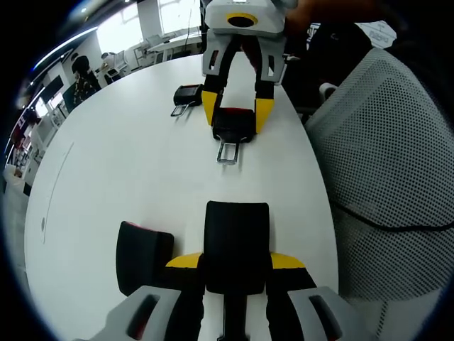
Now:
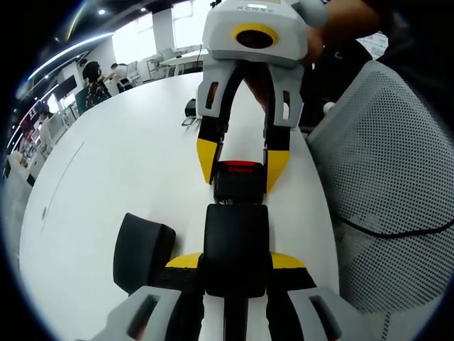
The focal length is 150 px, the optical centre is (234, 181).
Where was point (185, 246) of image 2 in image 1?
[184, 247]
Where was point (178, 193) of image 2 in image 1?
[173, 191]
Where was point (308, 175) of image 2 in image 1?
[308, 165]
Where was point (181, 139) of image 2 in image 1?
[173, 131]
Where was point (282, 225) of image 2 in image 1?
[282, 220]
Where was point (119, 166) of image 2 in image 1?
[111, 166]
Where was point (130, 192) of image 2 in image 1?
[124, 194]
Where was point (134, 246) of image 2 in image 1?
[134, 254]
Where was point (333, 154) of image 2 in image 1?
[334, 142]
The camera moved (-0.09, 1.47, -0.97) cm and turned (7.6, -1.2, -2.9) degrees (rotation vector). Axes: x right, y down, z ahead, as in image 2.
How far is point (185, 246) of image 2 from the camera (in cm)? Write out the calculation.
Same point in image 1: (184, 247)
Lens distortion: too large to triangulate
Estimated depth ~ 13.0 cm
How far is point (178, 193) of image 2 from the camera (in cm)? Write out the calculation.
Same point in image 1: (173, 191)
Lens distortion: too large to triangulate
Estimated depth ~ 16.4 cm
